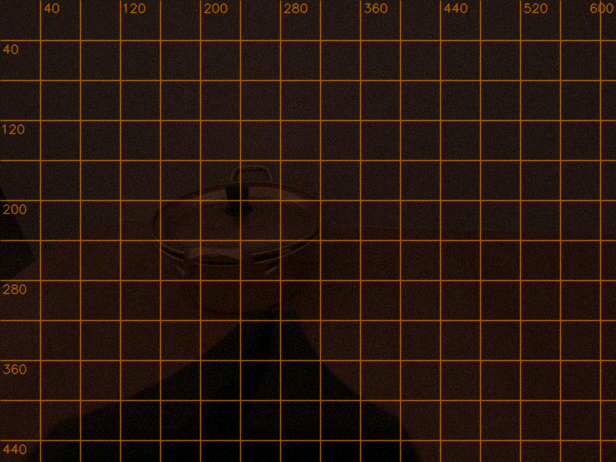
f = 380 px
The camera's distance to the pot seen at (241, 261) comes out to 29.3 cm.
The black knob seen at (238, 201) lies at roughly 35.9 cm from the camera.
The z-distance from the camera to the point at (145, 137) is 46.6 cm.
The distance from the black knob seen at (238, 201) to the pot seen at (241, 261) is 8.5 cm.
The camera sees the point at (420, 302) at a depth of 36.4 cm.
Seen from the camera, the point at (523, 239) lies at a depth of 47.1 cm.
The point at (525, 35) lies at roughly 38.4 cm from the camera.
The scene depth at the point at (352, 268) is 41.9 cm.
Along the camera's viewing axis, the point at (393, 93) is 42.1 cm out.
